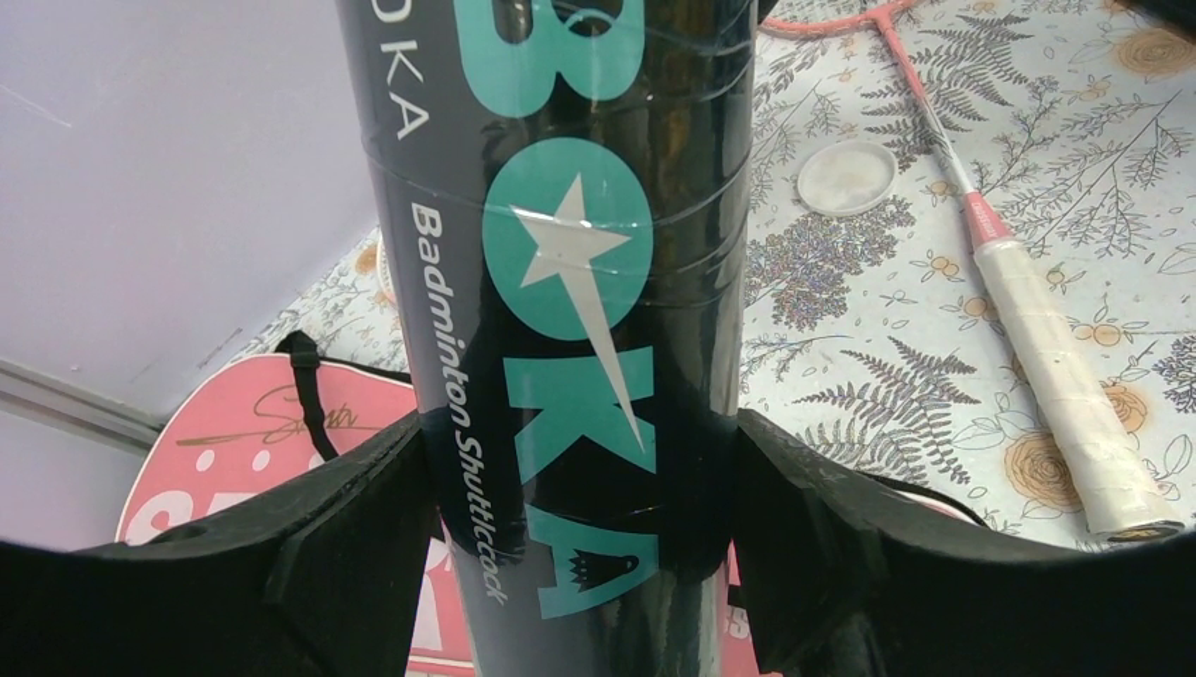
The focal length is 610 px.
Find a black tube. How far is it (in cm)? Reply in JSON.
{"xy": [559, 113], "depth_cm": 7.7}
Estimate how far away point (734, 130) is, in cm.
8.8
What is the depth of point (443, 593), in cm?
38.5
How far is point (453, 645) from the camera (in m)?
0.367
